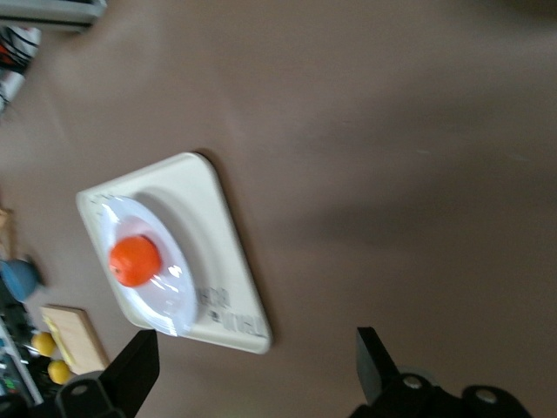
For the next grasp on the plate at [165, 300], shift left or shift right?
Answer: left
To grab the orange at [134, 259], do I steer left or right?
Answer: left
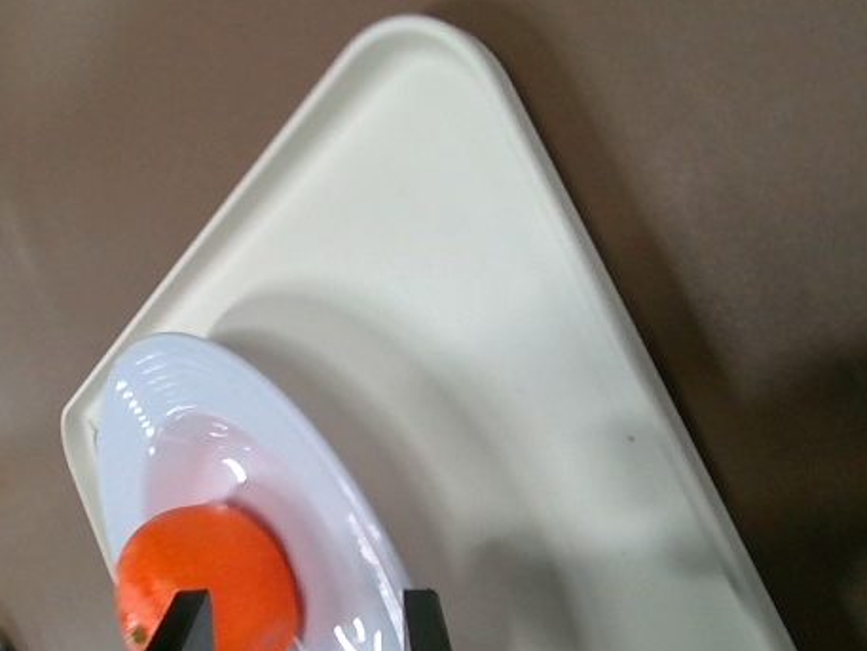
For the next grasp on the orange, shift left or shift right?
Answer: left
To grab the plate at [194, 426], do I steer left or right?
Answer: left
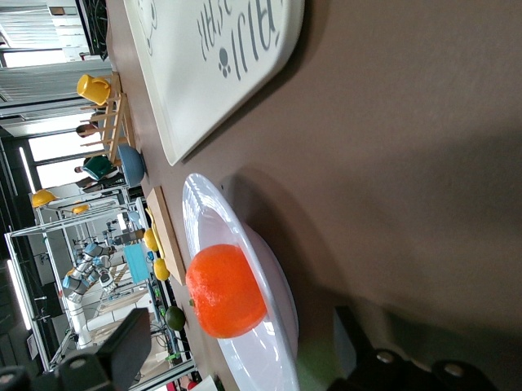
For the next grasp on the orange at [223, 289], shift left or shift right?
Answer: left
